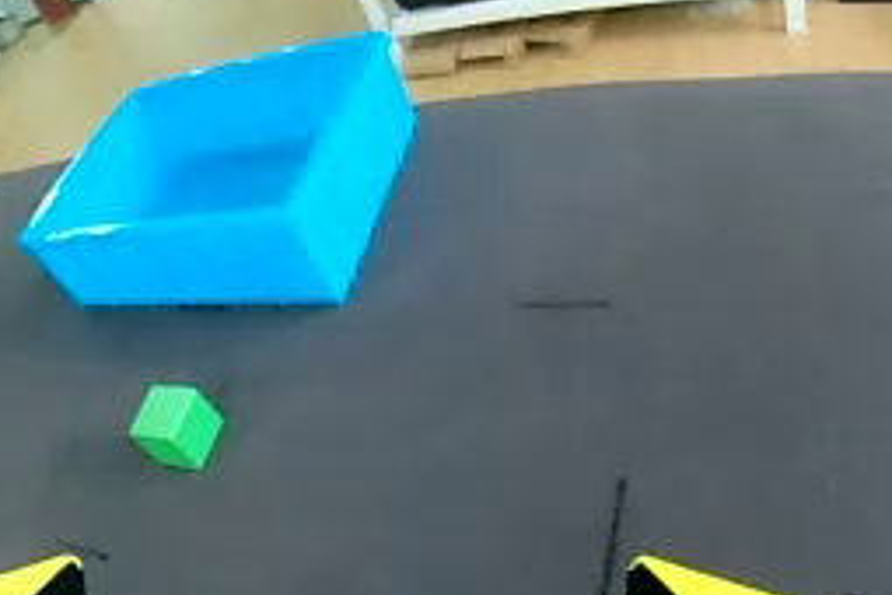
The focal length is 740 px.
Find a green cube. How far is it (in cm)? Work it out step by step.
Position in the image: (176, 421)
Edges: (142, 405), (215, 447)
Apparent size = sqrt((215 - 142)^2 + (447 - 405)^2) = 84 px
True size: about 4.3 cm
Distance from the camera = focal length * true size / apparent size = 740 * 4.3 / 84 = 37.9 cm
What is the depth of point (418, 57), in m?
1.971
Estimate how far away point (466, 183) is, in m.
0.432
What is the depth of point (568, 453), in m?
0.294
